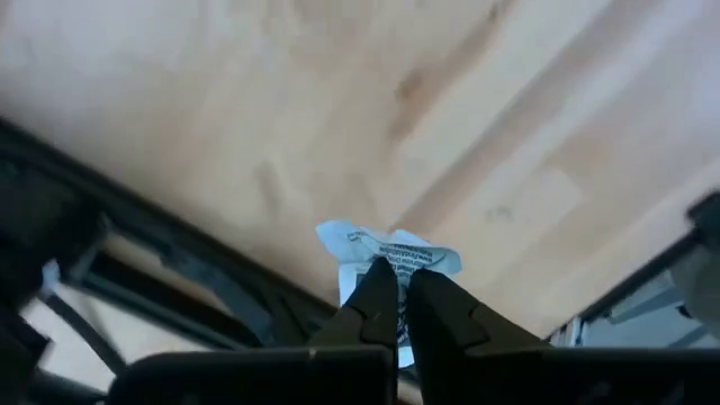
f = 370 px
**Question:** Need depth of the spot at (288, 124) from the camera. Answer in inches. Return JSON.
**Answer:** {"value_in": 8.3}

**Question:** How far into the scene is the spot at (322, 90), counting from the camera in inches? Return JSON.
**Answer:** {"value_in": 8.0}

**Question:** How far off is the spot at (21, 333) from whoever took this picture in inches? Return JSON.
**Answer:** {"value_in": 5.2}

**Question:** Find the distance between the spot at (245, 52) and the camera. Answer in inches. Return JSON.
**Answer:** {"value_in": 7.5}

**Question:** Need depth of the spot at (25, 170) from the camera. Answer in inches. Return JSON.
**Answer:** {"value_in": 6.6}

